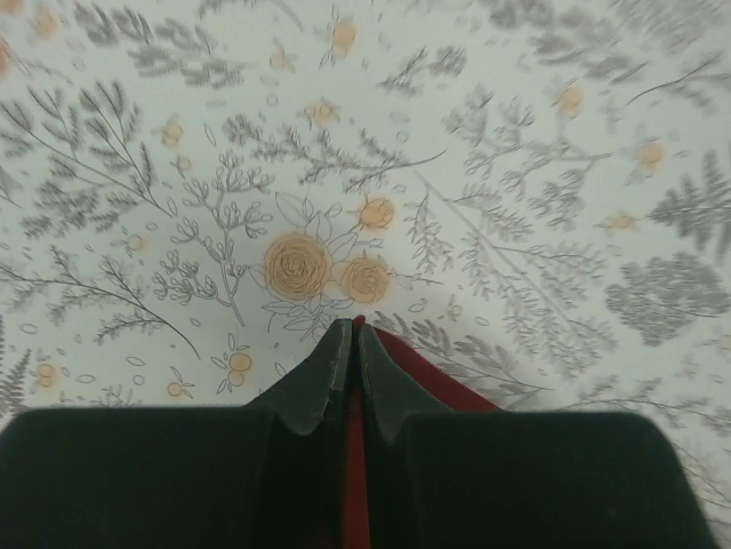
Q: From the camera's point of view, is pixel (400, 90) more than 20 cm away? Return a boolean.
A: true
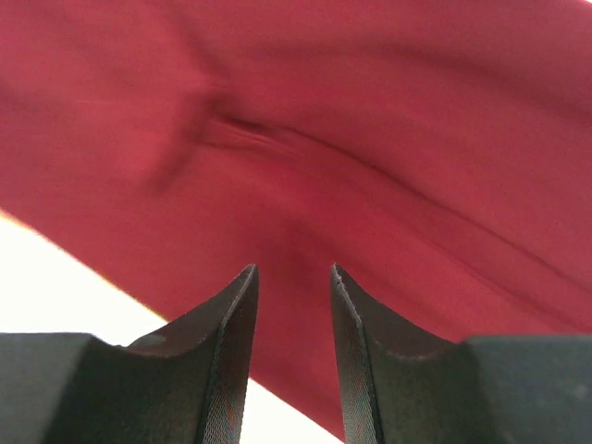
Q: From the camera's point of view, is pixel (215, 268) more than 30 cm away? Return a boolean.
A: false
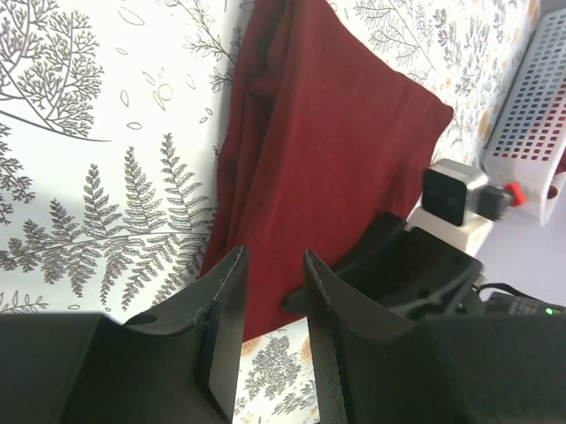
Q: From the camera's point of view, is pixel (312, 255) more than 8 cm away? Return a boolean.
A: true
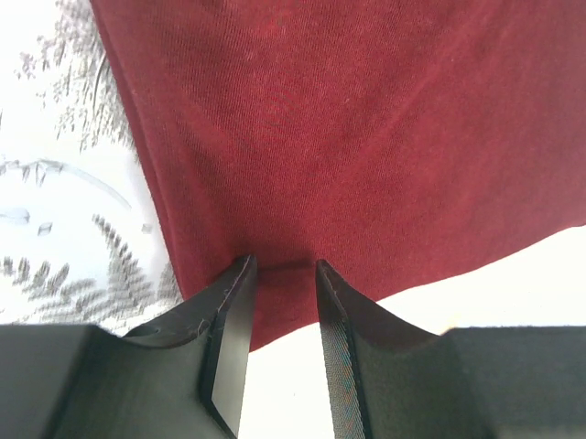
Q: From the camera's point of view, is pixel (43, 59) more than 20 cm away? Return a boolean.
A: false
